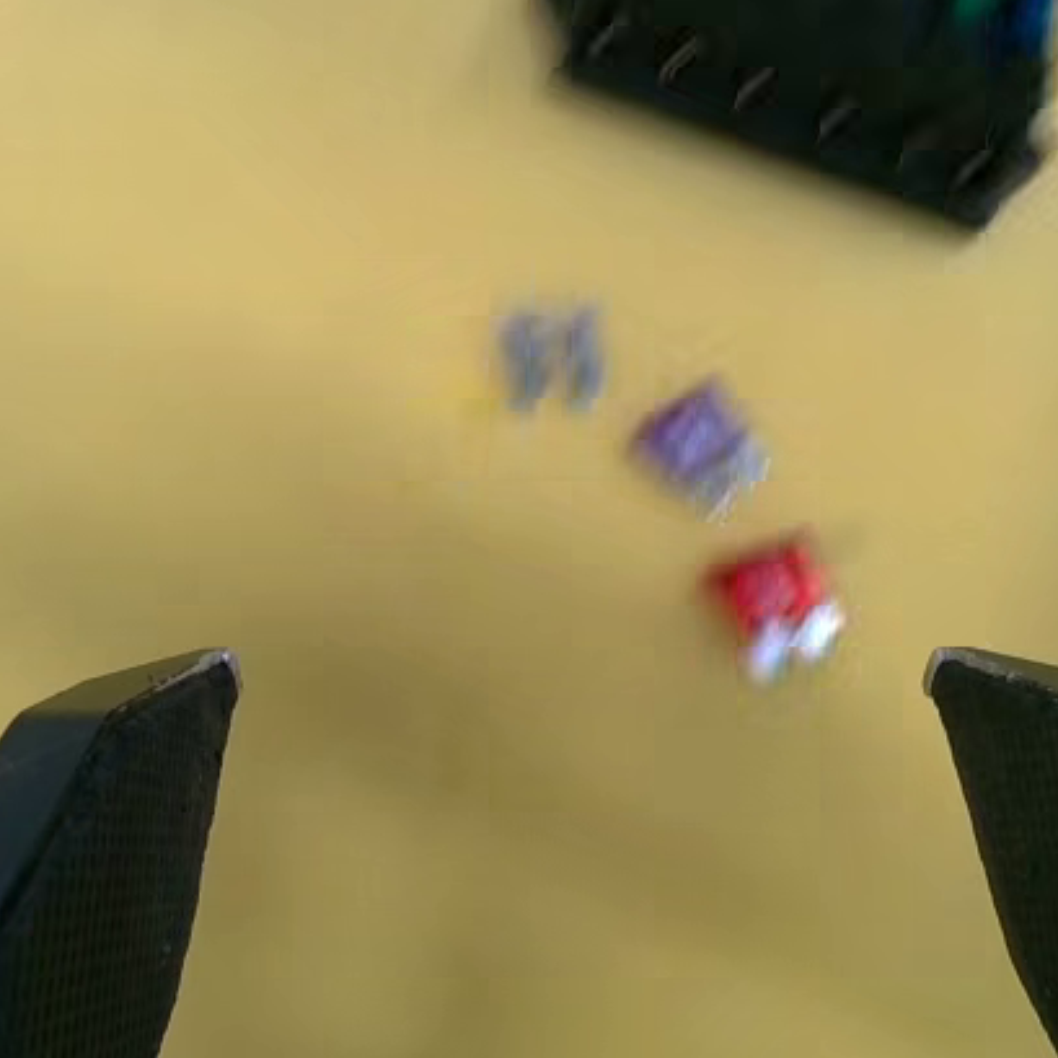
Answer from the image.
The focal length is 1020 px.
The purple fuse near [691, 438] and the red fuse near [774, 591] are 3.1 centimeters apart.
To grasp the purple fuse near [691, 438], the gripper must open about 1.9 centimeters.
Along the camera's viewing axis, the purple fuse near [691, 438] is 17.3 centimeters out.
